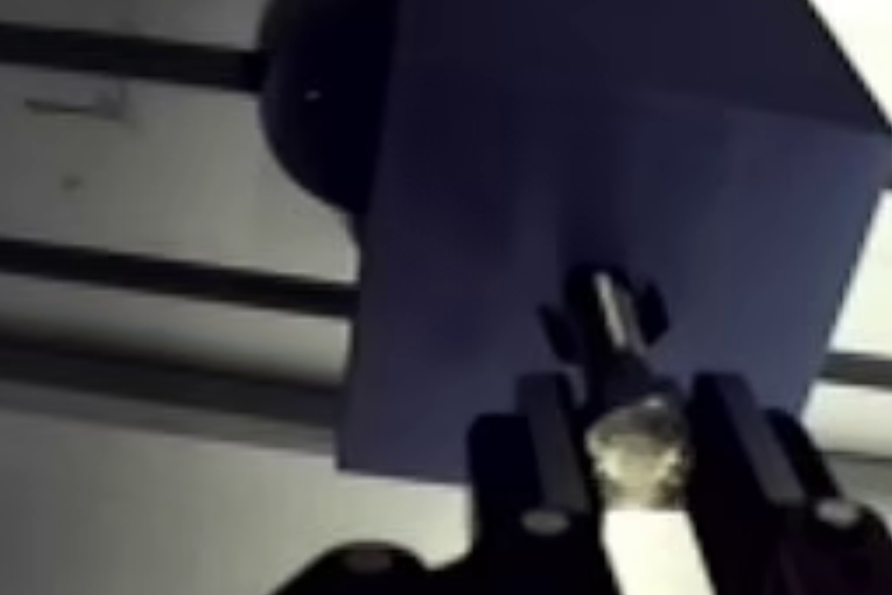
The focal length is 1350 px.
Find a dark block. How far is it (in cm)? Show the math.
Position in the image: (634, 124)
Endpoints: (368, 195), (864, 224)
Size in pixels = √((864 - 368)² + (224 - 195)²) = 497 px
True size ≈ 7.2 cm
Depth = focal length · true size / size in pixels = 1350 · 7.2 / 497 = 19.6 cm
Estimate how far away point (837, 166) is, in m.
0.183
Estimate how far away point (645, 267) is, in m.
0.194
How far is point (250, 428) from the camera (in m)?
0.297
